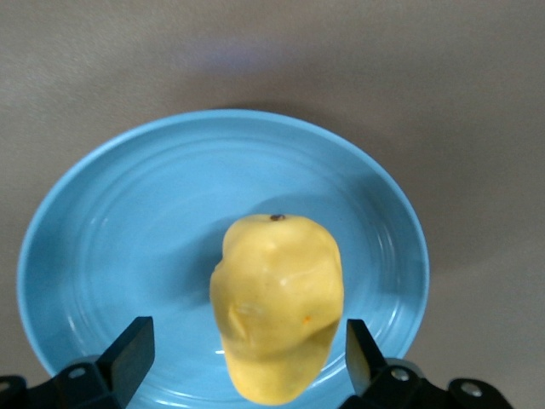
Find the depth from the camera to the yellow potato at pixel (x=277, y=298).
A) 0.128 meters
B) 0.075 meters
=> A) 0.128 meters
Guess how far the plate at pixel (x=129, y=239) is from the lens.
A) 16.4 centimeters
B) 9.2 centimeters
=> A) 16.4 centimeters
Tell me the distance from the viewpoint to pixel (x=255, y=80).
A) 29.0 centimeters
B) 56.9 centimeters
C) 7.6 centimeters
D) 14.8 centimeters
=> D) 14.8 centimeters
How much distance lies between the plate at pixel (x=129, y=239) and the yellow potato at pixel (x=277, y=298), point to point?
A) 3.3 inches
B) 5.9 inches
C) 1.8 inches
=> A) 3.3 inches
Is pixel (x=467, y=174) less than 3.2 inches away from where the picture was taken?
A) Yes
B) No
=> B) No
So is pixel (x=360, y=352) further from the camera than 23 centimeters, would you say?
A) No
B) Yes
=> A) No
